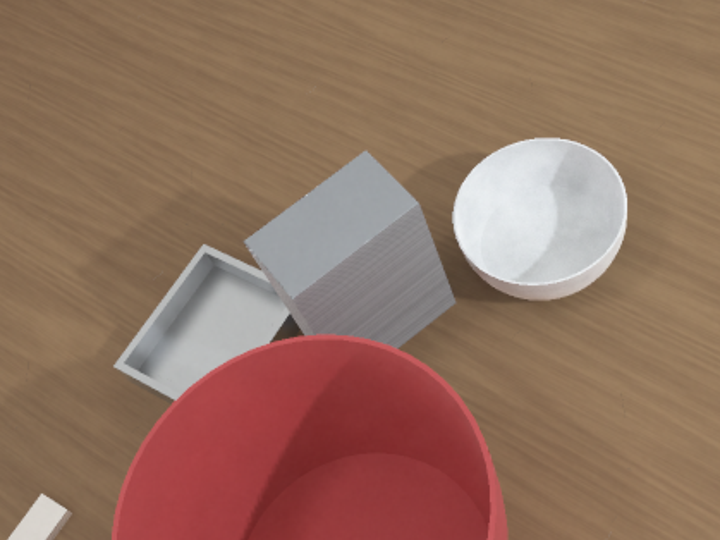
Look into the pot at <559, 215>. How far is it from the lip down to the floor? 40 mm.
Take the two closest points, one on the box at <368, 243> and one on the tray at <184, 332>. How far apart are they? 6 mm.
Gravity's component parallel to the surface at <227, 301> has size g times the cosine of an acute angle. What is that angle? 90 deg.
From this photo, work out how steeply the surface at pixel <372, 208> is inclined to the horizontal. 0 deg.
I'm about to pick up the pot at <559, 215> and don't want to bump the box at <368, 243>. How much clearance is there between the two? 18 mm.
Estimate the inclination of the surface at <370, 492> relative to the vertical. 90 deg.
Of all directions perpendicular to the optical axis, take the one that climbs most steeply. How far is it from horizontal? 34 deg.
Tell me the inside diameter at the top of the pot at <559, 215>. 114 mm.
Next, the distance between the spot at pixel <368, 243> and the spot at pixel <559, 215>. 179 mm.
